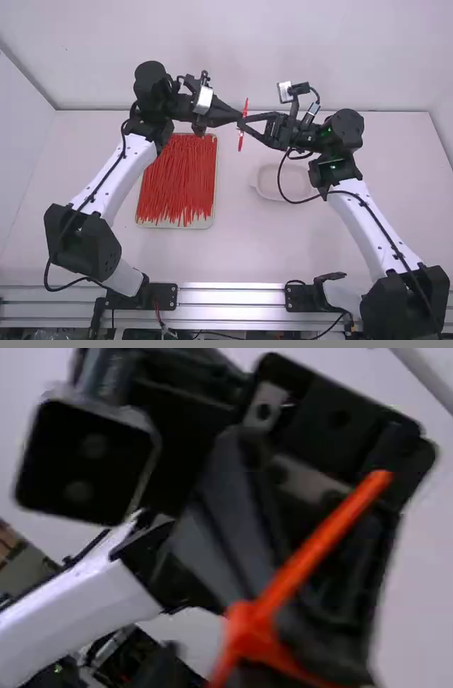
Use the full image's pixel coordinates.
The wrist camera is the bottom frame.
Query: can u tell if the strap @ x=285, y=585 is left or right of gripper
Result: Right.
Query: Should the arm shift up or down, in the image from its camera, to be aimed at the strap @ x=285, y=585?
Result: Up.
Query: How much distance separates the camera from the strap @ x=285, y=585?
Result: 8.9 centimetres.
